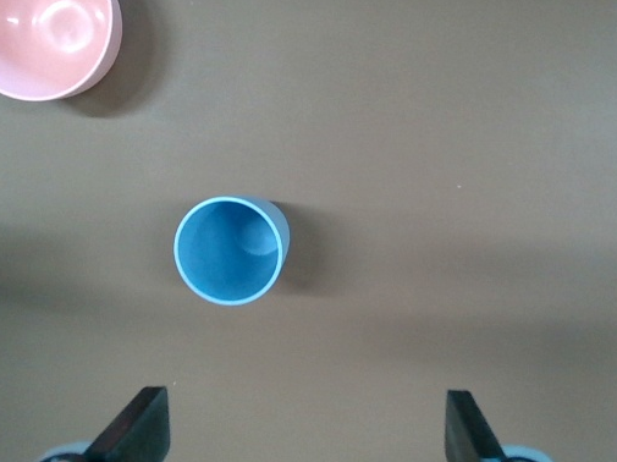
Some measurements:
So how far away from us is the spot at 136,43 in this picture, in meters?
0.433 meters

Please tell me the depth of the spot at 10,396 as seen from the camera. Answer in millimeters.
505 millimeters

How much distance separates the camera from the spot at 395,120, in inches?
16.5 inches

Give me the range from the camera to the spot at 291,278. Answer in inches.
17.8 inches

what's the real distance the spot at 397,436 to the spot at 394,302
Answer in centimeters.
14.0 centimeters

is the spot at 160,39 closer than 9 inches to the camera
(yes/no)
No

